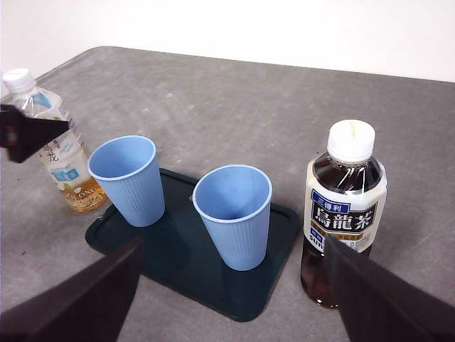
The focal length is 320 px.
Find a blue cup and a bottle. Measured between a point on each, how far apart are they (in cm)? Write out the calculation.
Blue cup: pixel (124, 167), depth ≈ 43.6 cm
Bottle: pixel (346, 181), depth ≈ 23.5 cm
Difference across the image ≈ 23.1 cm
Depth difference = 43.6 - 23.5 = 20.1 cm
Distance = √(difference across the image² + depth difference²) = √(23.1² + 20.1²) = 30.6 cm
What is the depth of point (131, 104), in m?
0.701
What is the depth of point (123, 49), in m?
0.940
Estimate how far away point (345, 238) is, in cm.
26.0
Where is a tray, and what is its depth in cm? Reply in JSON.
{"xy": [182, 259], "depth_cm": 39.8}
